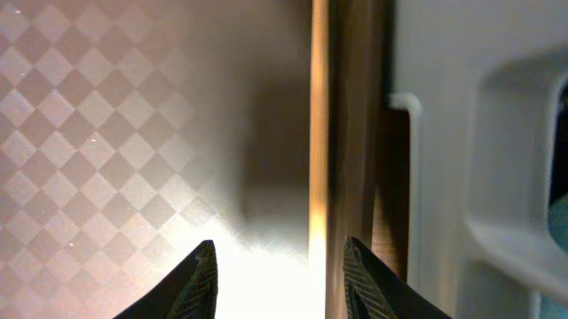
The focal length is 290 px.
the surface at <84, 243> distance from lens (centimetres)	13.0
depth of the surface at <303, 145> (centimetres)	12.2
the surface at <174, 191> distance from viewpoint (centimetres)	12.6
the surface at <174, 191> → the surface at <84, 243> length (centimetres)	4.9
point-to-point distance the surface at <303, 145>–the surface at <398, 48> (centimetres)	5.3
distance from camera to the surface at <235, 118> (centimetres)	12.2
Distance (the surface at <228, 101>, the surface at <235, 118>) (centimetres)	0.8
depth at the surface at <398, 48> (centimetres)	11.1
